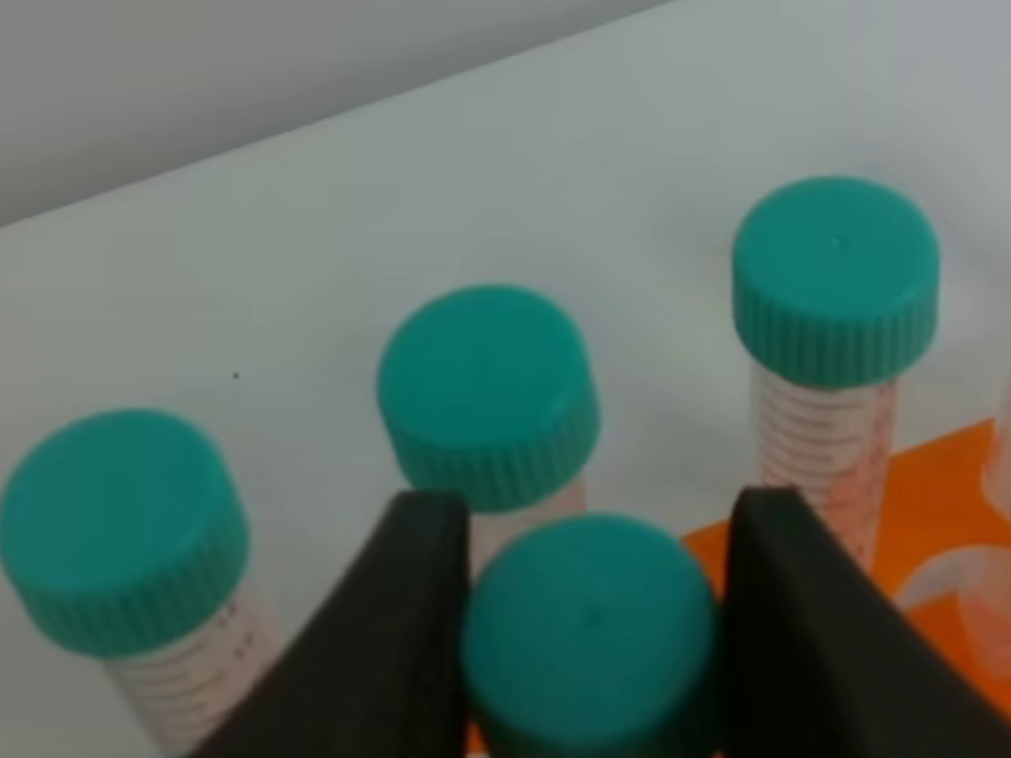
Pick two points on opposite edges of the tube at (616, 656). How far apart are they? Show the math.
Physical size ≈ 1.9 cm
Endpoints: (462, 656), (717, 656)
Size in the image = 717 - 462 = 255 px
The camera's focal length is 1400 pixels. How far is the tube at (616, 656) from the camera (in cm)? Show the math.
Depth = focal length × physical size / size in the image = 1400 × 1.9 / 255 = 10.4 cm
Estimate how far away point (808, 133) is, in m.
0.35
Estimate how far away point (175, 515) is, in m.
0.12
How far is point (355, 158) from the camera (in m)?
0.36
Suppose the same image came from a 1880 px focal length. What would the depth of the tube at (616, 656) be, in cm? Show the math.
Depth = focal length × physical size / size in the image = 1880 × 1.9 / 255 = 14.0 cm
